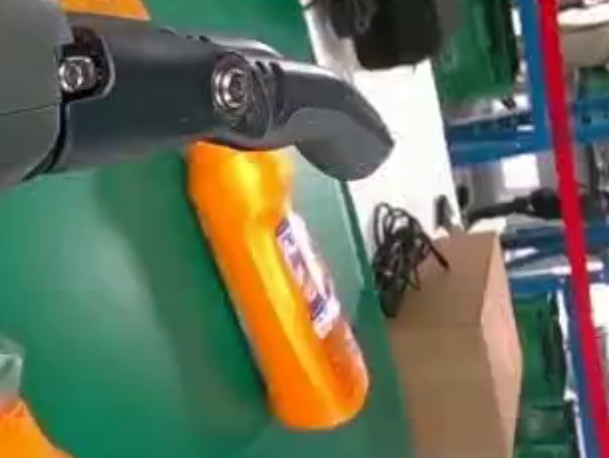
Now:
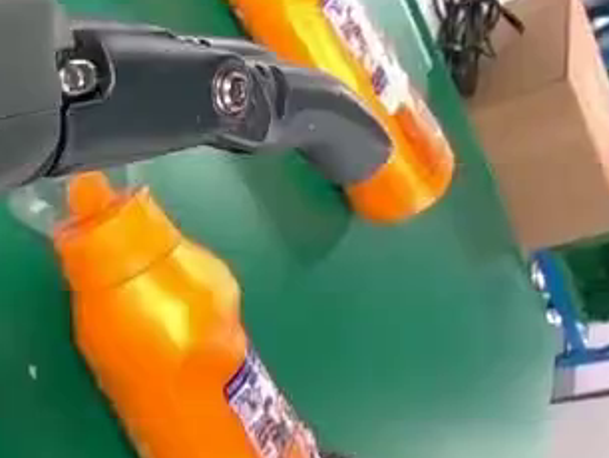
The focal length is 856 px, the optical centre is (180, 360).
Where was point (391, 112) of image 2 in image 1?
[321, 337]
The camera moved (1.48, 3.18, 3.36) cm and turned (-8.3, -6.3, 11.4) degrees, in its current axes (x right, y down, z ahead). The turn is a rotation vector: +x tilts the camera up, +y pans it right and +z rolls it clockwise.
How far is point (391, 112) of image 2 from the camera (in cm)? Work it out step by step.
Same point in image 1: (321, 337)
Lens distortion: small
Without the rotation = (321, 337) rotated by (8.3, 6.3, -11.4) degrees = (402, 172)
Shift in y = 172 − 112 = 60 px
Pixels from centre = 172 − 360 = -188 px
Depth = (focal length × move down − pixels from centre × move ahead) ÷ shift = (856 × 3.18 − (-188) × 3.36) ÷ 60 = (2722.08 − (-631.68)) ÷ 60 = 3353.76 ÷ 60 = 55.9 cm
